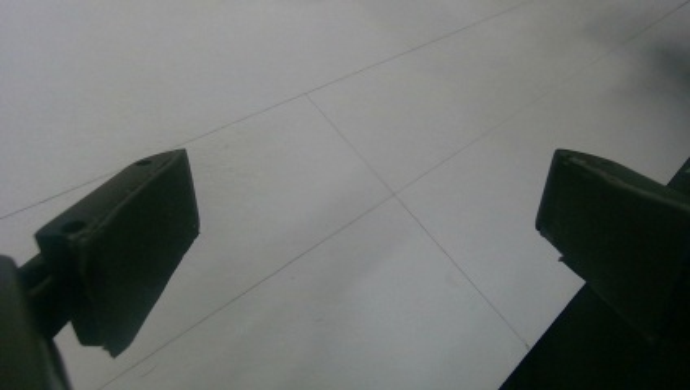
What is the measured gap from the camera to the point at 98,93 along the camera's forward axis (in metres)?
0.206

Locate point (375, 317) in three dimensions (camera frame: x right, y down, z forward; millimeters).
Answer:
(15, 60, 172)

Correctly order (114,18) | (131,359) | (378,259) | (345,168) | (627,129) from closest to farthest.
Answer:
(131,359) < (378,259) < (345,168) < (114,18) < (627,129)

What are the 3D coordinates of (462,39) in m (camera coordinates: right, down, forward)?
(0.103, -0.134, 0.303)

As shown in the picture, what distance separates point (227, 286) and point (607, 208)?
0.150 metres

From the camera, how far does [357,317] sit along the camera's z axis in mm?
170

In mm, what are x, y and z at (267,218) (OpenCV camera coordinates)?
(-40, 13, 187)

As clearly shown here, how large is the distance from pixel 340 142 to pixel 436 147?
0.066 meters

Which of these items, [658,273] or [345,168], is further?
[345,168]

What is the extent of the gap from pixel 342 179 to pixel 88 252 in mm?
160

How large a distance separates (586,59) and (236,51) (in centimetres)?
31.2

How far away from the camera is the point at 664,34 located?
378 mm

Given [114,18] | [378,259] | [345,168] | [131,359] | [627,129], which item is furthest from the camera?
[627,129]

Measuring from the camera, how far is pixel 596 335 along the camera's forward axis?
0.190m

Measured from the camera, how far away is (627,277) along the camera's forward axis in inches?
2.59

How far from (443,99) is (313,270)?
16.3 cm

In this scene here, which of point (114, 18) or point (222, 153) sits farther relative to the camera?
point (114, 18)

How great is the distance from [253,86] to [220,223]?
10.0 centimetres

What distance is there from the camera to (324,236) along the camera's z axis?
0.188 meters

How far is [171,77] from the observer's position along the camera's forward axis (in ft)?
0.733

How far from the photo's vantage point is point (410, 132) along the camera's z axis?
23.8cm

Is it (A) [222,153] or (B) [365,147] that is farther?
(B) [365,147]

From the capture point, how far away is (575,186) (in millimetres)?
77
